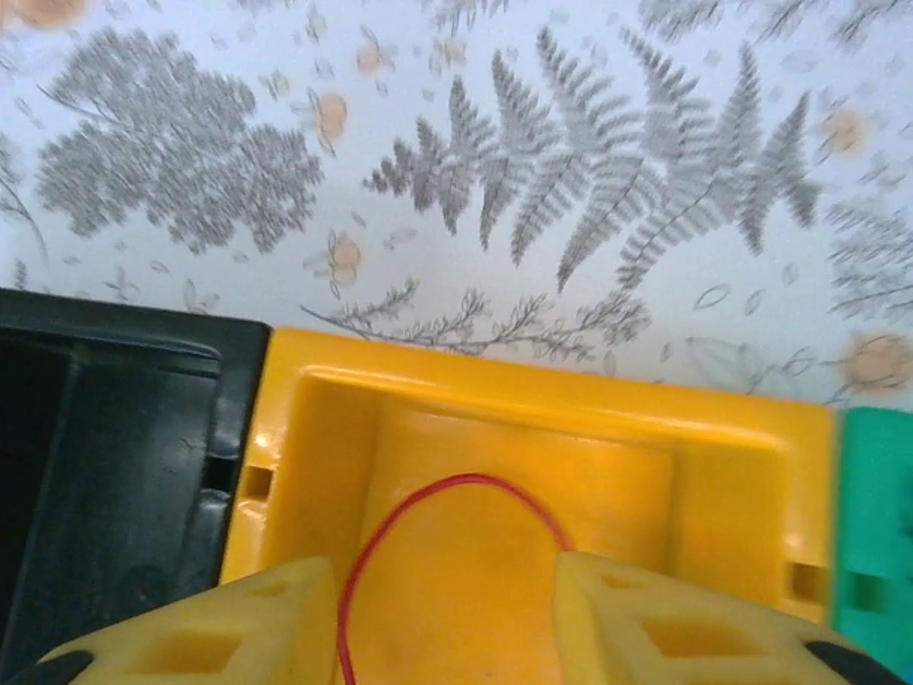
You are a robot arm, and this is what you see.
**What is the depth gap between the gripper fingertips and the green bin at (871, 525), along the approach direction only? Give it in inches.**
I'd say 0.6 in.

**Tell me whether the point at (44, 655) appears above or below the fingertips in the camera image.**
In the camera image, the point at (44, 655) is below the fingertips.

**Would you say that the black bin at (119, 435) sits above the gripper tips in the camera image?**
Yes.

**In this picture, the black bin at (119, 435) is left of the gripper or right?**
Pretty sure it's left.

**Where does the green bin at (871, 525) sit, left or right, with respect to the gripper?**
I'm going with right.

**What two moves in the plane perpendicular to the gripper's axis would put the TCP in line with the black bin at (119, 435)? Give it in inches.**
You'd move 4.6 in left and 1.7 in down.

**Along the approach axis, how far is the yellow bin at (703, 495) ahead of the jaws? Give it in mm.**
The yellow bin at (703, 495) is 57 mm ahead.

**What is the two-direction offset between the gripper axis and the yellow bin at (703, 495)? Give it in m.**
Shift 0.071 m right and 0.028 m down.

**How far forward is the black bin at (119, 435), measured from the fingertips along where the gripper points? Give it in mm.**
Looks like 113 mm.

